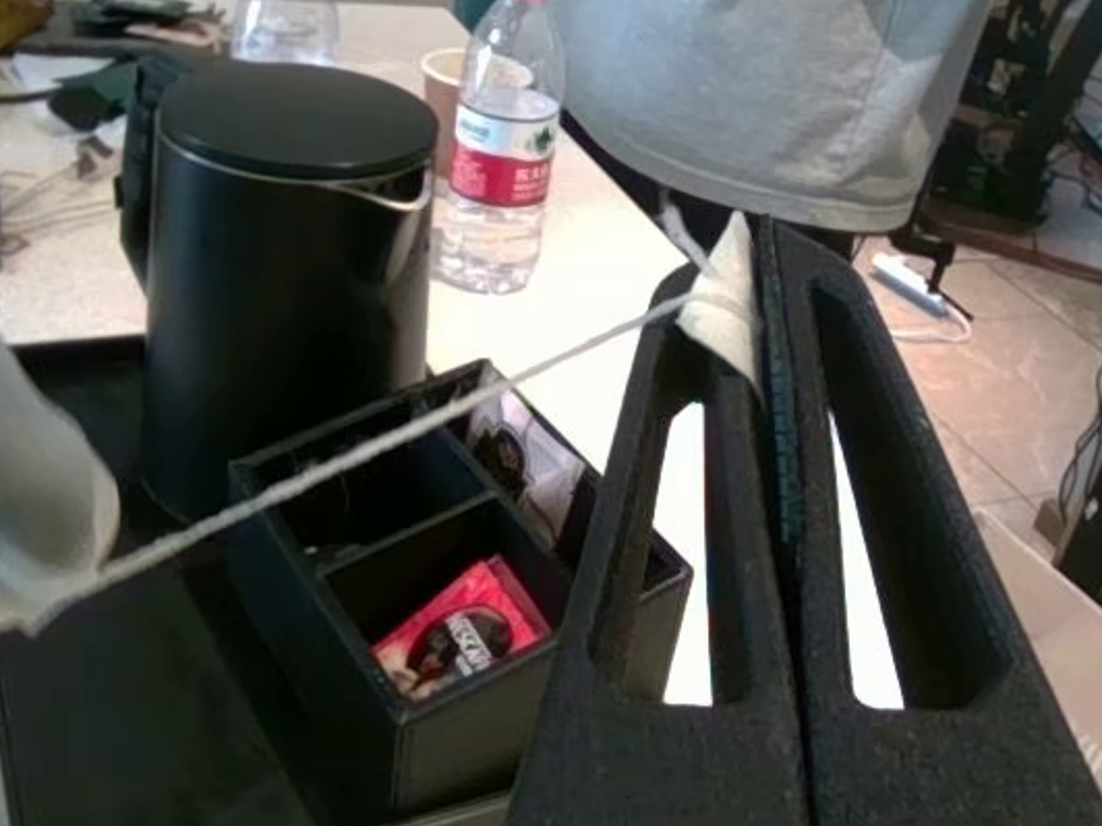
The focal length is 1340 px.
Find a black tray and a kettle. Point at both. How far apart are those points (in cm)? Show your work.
Black tray: pixel (146, 785), depth: about 48.3 cm
Kettle: pixel (280, 266), depth: about 55.1 cm
Difference across the image: about 19.4 cm
Depth difference = 55.1 - 48.3 = 6.8 cm
Straight-line distance = sqrt(difference across the image^2 + depth difference^2) = sqrt(19.4^2 + 6.8^2) = 20.6 cm
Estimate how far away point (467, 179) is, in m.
0.838
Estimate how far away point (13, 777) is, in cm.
47.5
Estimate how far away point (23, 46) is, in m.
1.094
